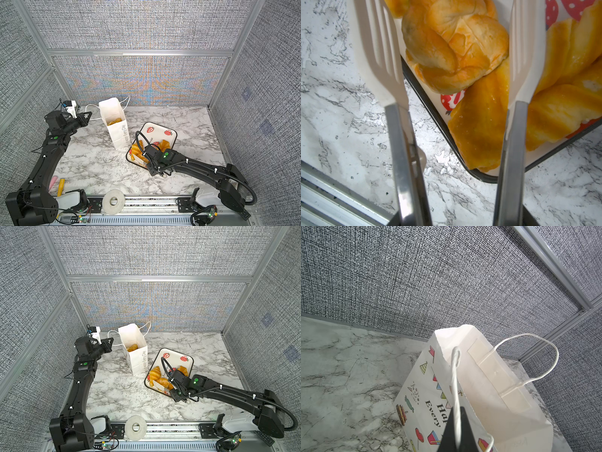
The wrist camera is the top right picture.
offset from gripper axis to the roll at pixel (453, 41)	left 7 millimetres, up 84 millimetres
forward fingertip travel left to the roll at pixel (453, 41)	73 millimetres
